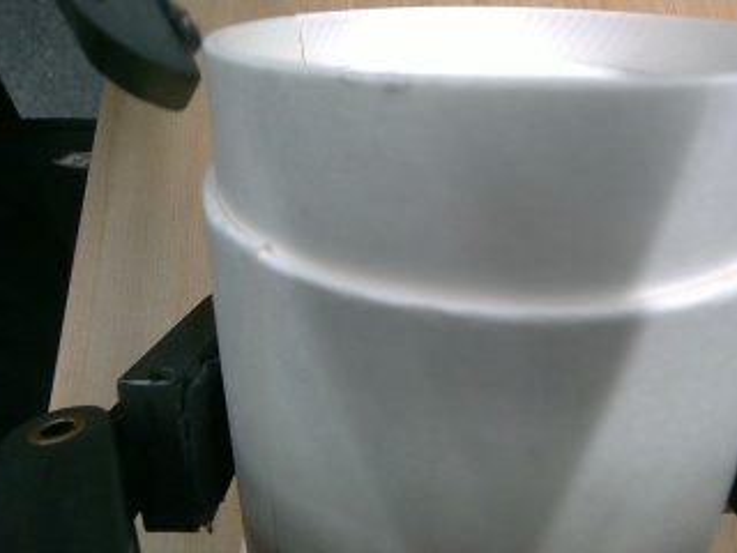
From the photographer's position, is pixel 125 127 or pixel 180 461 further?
pixel 125 127

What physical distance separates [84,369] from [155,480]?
0.138 metres

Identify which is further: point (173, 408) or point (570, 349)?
point (173, 408)

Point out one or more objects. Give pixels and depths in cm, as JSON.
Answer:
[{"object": "nested cups", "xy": [503, 286], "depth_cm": 4.3}]

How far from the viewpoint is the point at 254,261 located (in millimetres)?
52

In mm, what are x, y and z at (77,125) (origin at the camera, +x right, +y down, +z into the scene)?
(-208, -109, 377)

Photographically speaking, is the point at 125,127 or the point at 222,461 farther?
the point at 125,127

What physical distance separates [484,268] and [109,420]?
53 mm

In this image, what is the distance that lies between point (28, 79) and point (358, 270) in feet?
3.881

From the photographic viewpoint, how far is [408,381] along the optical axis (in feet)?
0.157

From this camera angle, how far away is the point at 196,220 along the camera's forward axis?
21.2 centimetres

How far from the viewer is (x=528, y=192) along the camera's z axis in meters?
0.039

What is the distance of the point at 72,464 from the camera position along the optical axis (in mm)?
59

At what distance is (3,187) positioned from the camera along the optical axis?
0.840 ft

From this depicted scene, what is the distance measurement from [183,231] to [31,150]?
0.183 meters

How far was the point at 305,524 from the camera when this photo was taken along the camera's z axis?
64 millimetres

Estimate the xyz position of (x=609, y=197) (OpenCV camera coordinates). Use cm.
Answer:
(2.0, -0.6, 3.9)

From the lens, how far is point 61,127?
14.62 inches
